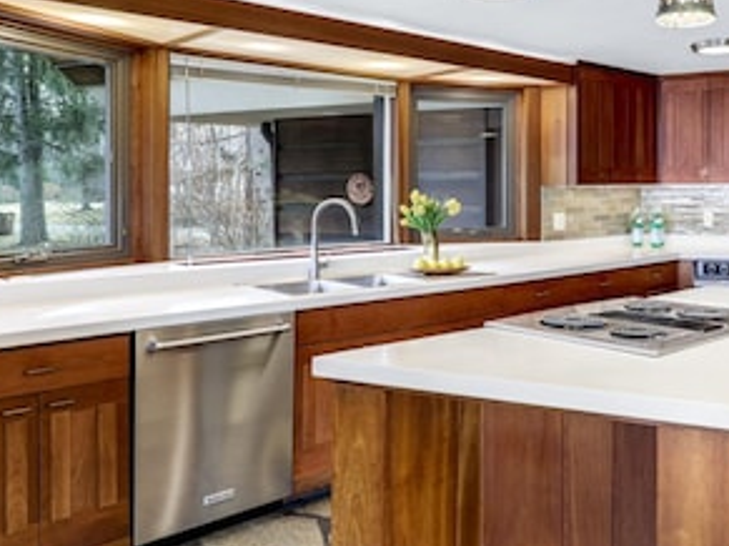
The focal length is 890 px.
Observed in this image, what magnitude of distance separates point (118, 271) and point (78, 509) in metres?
1.12

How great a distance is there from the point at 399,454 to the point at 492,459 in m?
0.28

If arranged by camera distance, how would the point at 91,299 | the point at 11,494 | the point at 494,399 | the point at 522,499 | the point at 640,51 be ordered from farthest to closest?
the point at 640,51 > the point at 91,299 > the point at 11,494 > the point at 522,499 > the point at 494,399

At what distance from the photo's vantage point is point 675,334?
2.31 meters

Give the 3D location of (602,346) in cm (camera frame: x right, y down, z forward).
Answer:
(61, 19, 223)

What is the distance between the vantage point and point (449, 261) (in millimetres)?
4780

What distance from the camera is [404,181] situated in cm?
530

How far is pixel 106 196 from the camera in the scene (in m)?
4.19

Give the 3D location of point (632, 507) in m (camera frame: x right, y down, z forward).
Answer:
(0.64, 0.56, 2.10)

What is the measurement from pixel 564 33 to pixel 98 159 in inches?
95.2

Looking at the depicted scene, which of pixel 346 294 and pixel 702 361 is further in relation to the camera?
pixel 346 294

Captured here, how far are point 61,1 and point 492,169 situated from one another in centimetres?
308

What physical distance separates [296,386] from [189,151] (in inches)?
52.3

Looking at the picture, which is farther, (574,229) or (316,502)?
(574,229)

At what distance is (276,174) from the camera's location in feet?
15.7

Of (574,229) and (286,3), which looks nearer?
(286,3)

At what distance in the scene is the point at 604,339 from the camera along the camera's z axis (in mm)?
2261

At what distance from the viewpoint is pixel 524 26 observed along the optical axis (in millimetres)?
4478

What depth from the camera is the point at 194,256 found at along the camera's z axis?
4.41m

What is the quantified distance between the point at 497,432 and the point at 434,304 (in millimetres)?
2011

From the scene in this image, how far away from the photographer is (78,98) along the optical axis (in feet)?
13.4

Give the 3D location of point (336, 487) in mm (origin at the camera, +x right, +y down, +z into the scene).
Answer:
(-55, 517, 2260)

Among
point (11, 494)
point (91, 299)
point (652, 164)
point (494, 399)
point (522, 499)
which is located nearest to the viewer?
point (494, 399)
